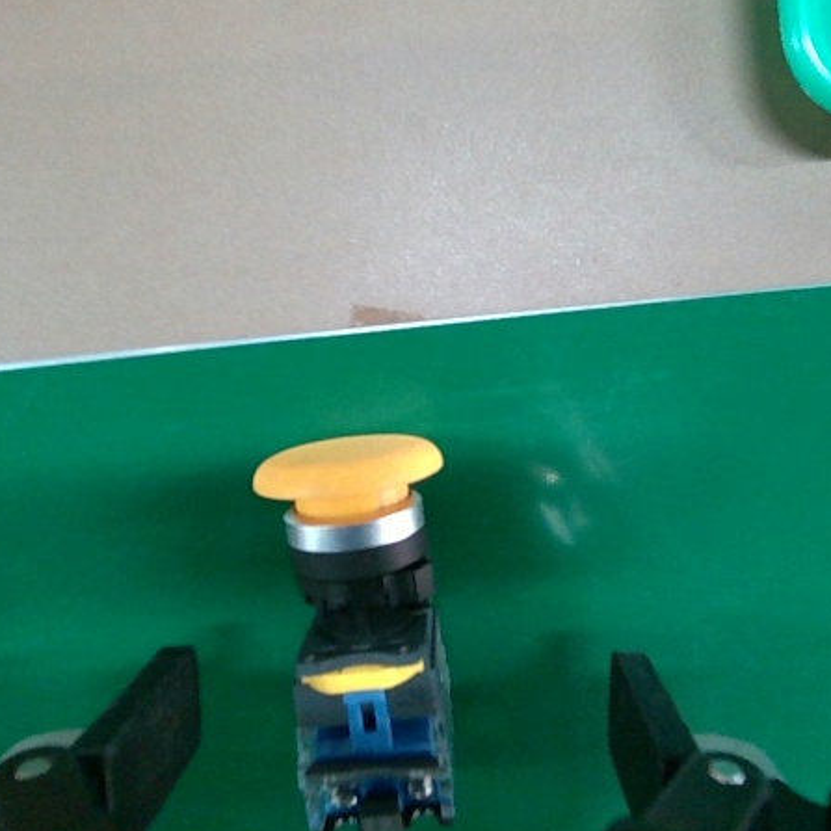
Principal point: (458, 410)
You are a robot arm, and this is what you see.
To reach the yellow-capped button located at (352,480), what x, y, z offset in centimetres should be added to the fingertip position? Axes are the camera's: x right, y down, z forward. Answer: [-1.0, -4.6, -2.0]
